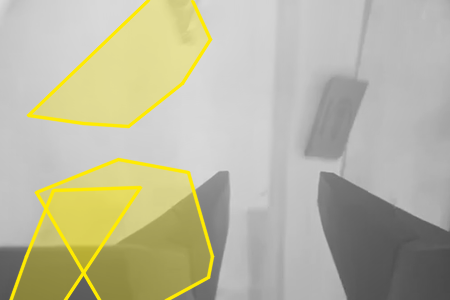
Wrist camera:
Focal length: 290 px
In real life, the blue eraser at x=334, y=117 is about 5 centimeters long.
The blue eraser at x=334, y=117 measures 2 centimeters across.
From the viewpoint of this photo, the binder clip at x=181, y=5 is 10 centimeters away.
